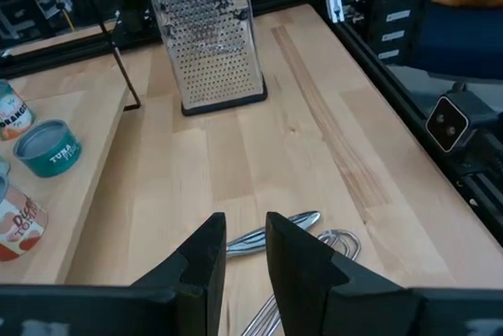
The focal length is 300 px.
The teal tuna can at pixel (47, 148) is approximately 0.060 m in width.
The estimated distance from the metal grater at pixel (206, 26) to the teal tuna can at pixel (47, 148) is 0.234 m.
